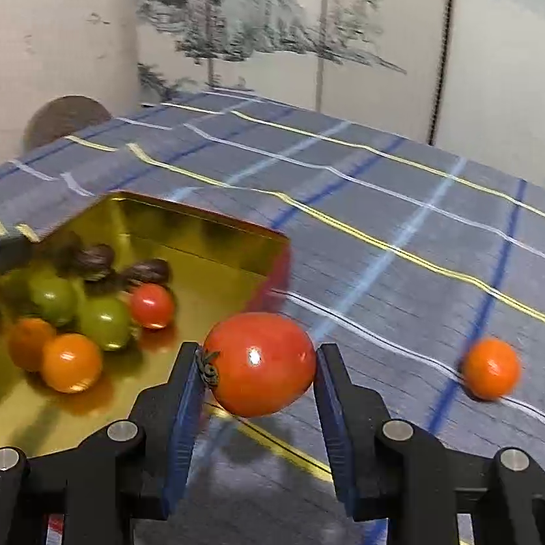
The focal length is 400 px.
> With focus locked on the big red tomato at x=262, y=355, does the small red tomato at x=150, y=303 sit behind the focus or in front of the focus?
Behind the focus.
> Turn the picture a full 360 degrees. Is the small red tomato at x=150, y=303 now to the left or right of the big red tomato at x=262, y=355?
Left.
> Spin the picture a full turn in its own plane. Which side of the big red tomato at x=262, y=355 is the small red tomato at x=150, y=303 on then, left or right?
Left.
